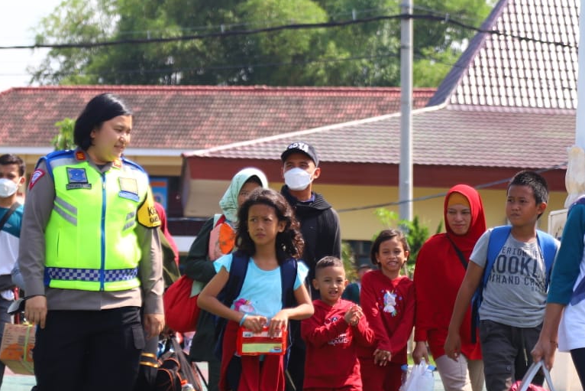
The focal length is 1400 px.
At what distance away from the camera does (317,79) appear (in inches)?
2181

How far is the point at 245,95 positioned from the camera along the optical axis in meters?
42.1

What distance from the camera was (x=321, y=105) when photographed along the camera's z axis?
136 ft

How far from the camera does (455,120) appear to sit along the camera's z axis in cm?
3173

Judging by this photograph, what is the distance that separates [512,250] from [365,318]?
1.01m

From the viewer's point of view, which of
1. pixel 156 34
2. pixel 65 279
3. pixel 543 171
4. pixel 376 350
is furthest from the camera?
pixel 156 34

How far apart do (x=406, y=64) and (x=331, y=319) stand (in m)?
16.2

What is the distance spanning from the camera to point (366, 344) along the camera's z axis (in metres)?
8.16

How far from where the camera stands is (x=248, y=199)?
7354mm

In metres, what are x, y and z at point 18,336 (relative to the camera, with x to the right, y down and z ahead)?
(-1.75, 0.90, 8.90)

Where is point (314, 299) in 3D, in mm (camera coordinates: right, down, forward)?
(132, 632, 8506)

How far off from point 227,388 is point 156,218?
1.25 m

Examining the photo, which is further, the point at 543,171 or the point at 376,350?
the point at 543,171

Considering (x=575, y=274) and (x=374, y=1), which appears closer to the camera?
(x=575, y=274)

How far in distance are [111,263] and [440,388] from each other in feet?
43.0

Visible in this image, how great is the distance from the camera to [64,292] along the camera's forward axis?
6.41m

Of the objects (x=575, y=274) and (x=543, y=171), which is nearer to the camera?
(x=575, y=274)

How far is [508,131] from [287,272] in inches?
967

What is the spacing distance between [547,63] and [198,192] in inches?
358

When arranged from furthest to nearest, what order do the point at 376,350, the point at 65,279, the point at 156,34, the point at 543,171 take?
the point at 156,34
the point at 543,171
the point at 376,350
the point at 65,279

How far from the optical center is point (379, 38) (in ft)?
187

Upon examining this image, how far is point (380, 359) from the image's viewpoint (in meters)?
8.20

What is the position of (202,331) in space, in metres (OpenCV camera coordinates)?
(-0.55, 0.83, 8.49)
